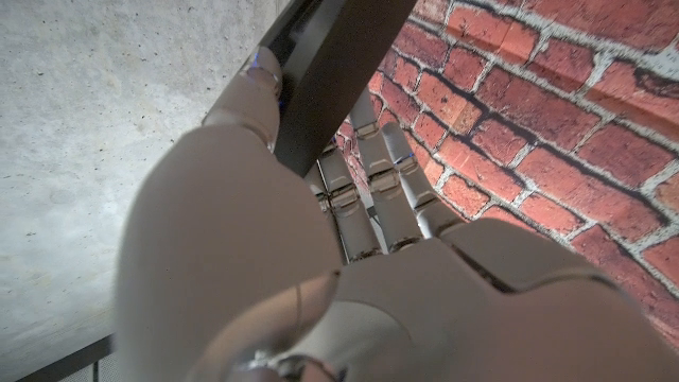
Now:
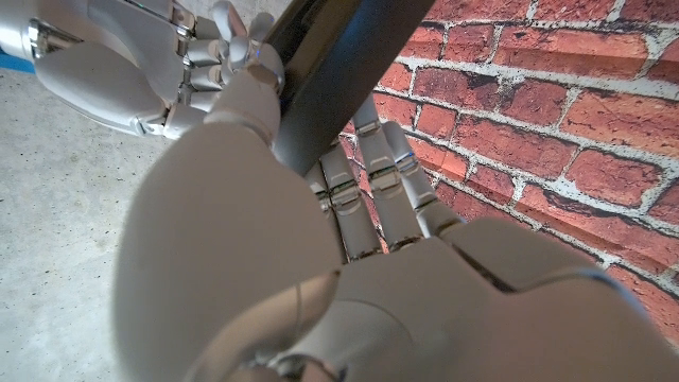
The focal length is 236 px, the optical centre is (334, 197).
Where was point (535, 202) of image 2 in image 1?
[616, 86]
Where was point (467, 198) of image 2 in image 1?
[524, 86]
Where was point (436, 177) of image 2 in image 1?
[490, 61]
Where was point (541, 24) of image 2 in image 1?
out of view
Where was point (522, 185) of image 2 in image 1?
[606, 63]
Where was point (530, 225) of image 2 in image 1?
[599, 116]
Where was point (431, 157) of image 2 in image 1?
[489, 33]
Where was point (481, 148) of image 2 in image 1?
[562, 12]
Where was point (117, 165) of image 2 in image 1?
[137, 41]
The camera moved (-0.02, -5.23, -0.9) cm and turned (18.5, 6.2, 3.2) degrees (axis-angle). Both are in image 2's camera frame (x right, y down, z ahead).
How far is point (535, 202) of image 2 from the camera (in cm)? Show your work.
Same point in image 1: (616, 86)
Lens distortion: small, but non-square pixels can throw off triangulation
Estimated depth ≈ 41.3 cm
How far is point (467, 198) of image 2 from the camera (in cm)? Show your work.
Same point in image 1: (524, 86)
Lens distortion: small, but non-square pixels can throw off triangulation
Estimated depth ≈ 49.3 cm
